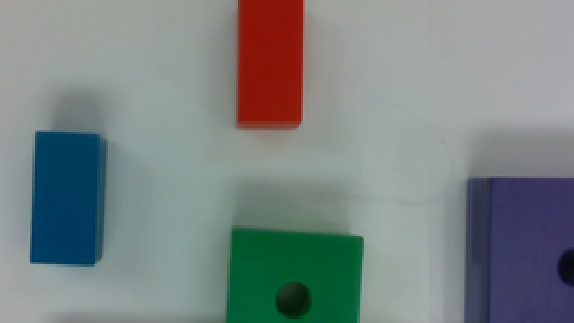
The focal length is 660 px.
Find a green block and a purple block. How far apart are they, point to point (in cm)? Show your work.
Green block: pixel (293, 302), depth ≈ 30.3 cm
Purple block: pixel (520, 233), depth ≈ 29.0 cm
Difference in the image plane ≈ 10.2 cm
Depth difference = 30.3 - 29.0 = 1.3 cm
Total distance = sqrt(difference in the image plane^2 + depth difference^2) = sqrt(10.2^2 + 1.3^2) = 10.3 cm
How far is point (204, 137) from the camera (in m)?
0.316
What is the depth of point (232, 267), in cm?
28.7
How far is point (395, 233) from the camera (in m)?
0.318
